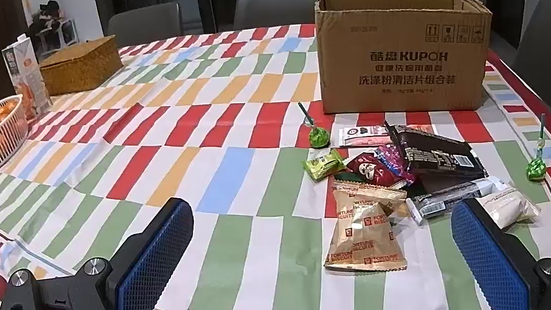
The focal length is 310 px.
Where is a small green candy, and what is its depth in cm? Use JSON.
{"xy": [324, 164], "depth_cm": 33.7}
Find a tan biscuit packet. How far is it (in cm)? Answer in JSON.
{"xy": [365, 237], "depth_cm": 23.6}
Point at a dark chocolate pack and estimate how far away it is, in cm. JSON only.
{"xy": [438, 158], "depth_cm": 28.9}
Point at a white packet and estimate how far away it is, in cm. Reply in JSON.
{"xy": [507, 206], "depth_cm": 24.1}
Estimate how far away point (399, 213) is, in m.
0.285
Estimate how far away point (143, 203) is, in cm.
31.1
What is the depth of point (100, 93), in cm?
60.0
